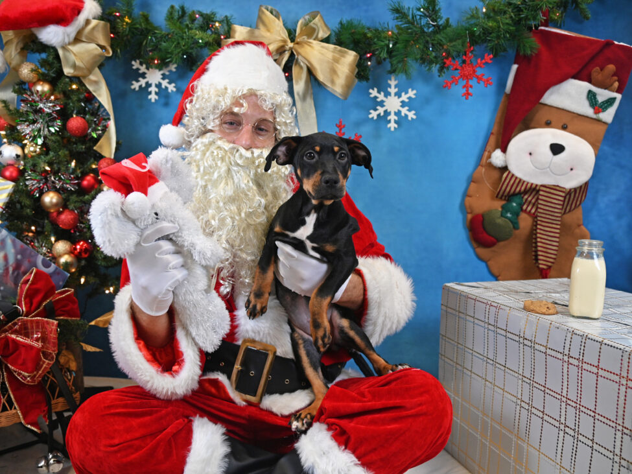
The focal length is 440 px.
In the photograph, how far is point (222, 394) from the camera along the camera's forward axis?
1466mm

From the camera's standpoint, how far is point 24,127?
2.05m

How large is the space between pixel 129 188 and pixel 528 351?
140 cm

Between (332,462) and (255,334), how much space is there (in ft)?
1.60

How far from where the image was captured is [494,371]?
1716 millimetres

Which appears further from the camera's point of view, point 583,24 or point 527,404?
point 583,24

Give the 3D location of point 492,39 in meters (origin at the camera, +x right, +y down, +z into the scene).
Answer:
(0.92, -1.03, 2.32)

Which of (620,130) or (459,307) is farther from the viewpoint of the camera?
(620,130)

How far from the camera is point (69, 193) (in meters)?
2.11

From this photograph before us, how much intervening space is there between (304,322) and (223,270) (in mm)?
341

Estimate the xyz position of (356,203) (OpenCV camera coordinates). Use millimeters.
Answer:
(235, -197, 2583)

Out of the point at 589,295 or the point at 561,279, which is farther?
the point at 561,279

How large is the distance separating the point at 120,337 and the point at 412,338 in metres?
1.76

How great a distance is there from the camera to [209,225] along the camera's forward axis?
1582 millimetres

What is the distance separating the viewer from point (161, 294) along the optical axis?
4.17 feet

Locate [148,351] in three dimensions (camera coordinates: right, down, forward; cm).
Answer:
(-55, 38, 145)

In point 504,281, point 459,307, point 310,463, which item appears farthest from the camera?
point 504,281

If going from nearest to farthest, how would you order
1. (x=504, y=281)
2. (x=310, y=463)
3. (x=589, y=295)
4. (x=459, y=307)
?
(x=310, y=463), (x=589, y=295), (x=459, y=307), (x=504, y=281)

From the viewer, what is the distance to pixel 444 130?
8.37 feet

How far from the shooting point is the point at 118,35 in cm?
230

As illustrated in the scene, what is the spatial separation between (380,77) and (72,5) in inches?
61.7

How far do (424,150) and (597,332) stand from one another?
4.83 ft

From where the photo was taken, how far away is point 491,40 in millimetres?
2329
